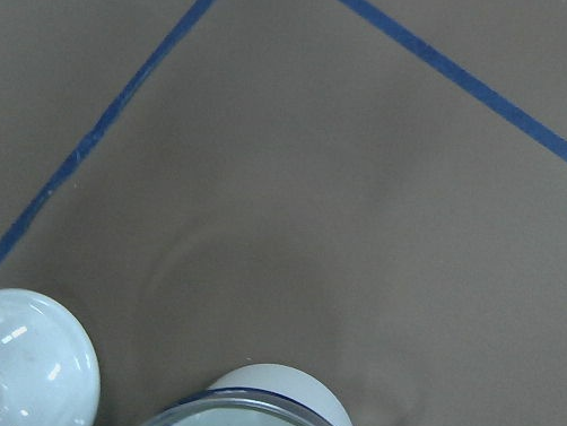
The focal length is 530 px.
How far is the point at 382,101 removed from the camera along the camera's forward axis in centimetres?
31.1

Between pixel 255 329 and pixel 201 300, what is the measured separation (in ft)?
0.119

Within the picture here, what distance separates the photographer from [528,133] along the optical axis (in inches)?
11.84

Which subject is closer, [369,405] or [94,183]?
[369,405]

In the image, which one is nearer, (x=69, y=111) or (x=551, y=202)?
(x=551, y=202)

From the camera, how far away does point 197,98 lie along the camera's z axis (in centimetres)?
32.3

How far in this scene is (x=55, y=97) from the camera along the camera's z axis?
0.332 m

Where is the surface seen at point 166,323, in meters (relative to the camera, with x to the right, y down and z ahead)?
(-0.068, 0.065, 0.310)

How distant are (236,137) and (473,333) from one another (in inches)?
6.98

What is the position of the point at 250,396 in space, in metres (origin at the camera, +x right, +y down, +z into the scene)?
(-0.013, 0.073, 0.211)

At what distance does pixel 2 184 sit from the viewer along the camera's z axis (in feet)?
1.079

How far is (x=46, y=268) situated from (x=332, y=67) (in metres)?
0.212

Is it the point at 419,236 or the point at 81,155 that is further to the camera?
the point at 81,155

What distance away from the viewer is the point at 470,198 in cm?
30.0

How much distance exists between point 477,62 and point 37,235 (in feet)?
0.934

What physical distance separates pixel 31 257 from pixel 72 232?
0.030 meters

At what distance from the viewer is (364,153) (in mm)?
309

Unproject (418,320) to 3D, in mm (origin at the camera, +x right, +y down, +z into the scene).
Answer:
(76, 60, 296)

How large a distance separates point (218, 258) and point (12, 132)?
0.508 ft

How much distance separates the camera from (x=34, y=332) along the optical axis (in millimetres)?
300

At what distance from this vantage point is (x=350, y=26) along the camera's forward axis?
0.318 metres
